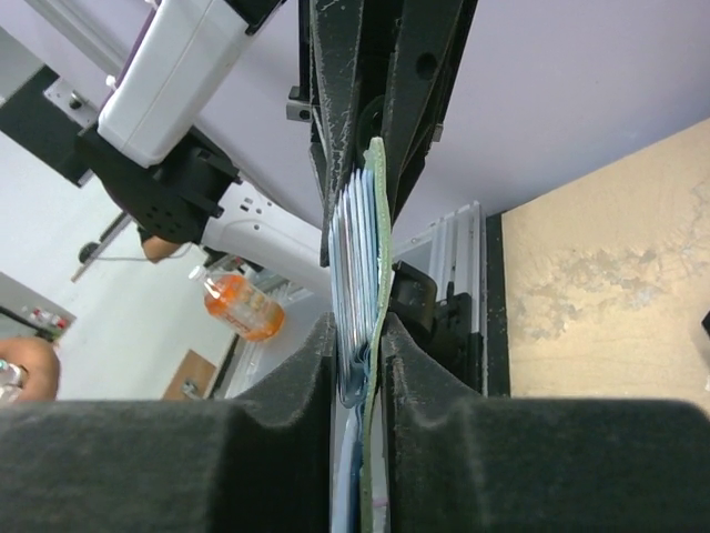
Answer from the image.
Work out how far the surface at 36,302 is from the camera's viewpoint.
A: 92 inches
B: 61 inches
A
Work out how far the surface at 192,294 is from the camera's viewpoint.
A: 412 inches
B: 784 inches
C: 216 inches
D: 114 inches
D
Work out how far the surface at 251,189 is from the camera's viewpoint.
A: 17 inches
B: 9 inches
A
